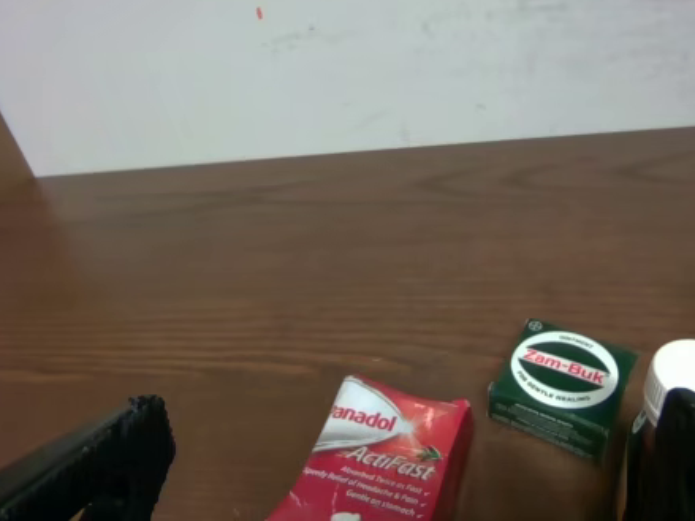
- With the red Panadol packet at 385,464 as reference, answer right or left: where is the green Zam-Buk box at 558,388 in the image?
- Right.
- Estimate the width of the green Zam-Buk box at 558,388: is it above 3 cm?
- Yep.
